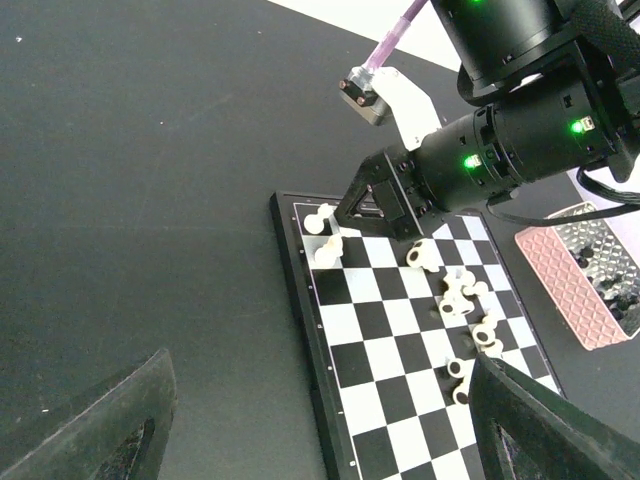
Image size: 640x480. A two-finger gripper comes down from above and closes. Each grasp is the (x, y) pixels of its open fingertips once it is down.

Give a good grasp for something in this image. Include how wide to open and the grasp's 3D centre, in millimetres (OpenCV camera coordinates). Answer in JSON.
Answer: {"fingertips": [[470, 319], [501, 354]], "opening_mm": 45, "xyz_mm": [157, 90, 375]}

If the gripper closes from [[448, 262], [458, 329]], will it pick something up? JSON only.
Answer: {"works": true}

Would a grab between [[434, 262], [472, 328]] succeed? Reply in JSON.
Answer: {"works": false, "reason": "blocked"}

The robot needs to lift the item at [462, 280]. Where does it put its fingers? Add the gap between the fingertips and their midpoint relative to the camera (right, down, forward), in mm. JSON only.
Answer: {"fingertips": [[450, 262], [459, 325]], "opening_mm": 69, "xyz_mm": [130, 49, 384]}

